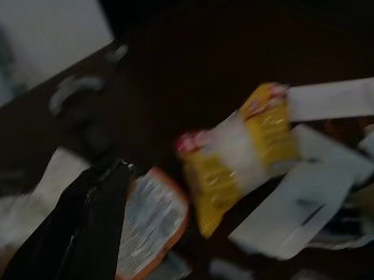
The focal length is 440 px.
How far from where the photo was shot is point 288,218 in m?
0.315

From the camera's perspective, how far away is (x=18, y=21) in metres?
0.645

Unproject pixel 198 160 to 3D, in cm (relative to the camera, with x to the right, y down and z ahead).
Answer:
(1.0, 1.6, 34.9)

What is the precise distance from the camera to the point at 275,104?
0.356 m

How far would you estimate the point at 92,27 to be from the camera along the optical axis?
2.265ft

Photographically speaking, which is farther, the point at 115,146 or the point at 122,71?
the point at 122,71

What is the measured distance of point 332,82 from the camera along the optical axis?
1.386 feet

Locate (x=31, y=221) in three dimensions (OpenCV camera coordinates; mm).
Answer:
(-124, 65, 363)

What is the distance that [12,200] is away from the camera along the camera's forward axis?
1.277ft

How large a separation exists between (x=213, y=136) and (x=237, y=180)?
4.4 cm

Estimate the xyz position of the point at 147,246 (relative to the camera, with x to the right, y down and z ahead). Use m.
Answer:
(-0.028, 0.076, 0.322)

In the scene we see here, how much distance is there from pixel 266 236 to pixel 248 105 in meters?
0.110

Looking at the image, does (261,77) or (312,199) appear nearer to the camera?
(312,199)

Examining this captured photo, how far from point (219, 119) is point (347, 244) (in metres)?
0.178

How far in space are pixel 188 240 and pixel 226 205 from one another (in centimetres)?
3.8

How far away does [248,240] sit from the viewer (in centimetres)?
31.5

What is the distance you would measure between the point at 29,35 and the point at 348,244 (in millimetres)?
555

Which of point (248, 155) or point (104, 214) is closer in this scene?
point (104, 214)

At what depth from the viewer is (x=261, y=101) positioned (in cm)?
36.0

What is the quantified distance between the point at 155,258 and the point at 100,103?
231 millimetres

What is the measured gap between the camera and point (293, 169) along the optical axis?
1.148 feet

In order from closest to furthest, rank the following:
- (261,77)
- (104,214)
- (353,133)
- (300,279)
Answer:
(104,214) → (300,279) → (353,133) → (261,77)

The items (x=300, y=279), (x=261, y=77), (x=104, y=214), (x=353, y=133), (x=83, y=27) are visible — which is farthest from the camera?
(x=83, y=27)
